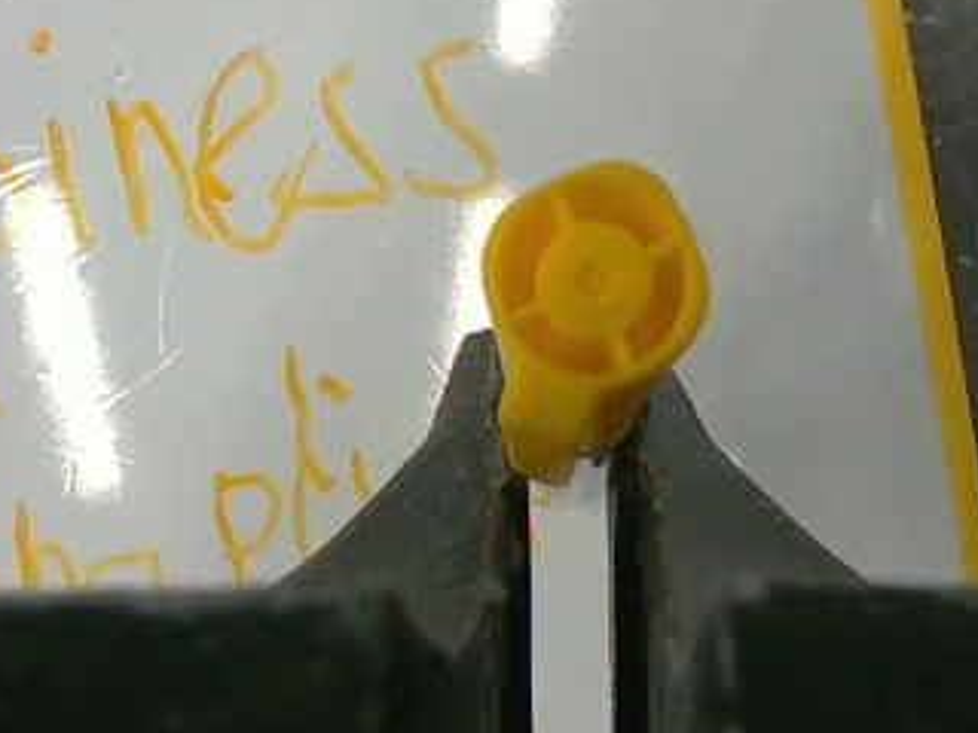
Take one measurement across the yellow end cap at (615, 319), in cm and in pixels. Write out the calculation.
True size ≈ 1.3 cm
Opposite edges: (495, 332), (705, 310)
Size in pixels = √((705 − 495)² + (332 − 310)²) = 211 px
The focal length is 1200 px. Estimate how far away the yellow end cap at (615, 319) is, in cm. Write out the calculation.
Distance = focal length × true size ÷ size in pixels = 1200 × 1.3 ÷ 211 = 7.4 cm
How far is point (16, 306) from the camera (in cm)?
24.0
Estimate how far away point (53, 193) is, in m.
0.232
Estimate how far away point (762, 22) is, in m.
0.198
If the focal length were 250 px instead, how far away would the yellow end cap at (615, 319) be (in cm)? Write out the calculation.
Distance = focal length × true size ÷ size in pixels = 250 × 1.3 ÷ 211 = 1.5 cm
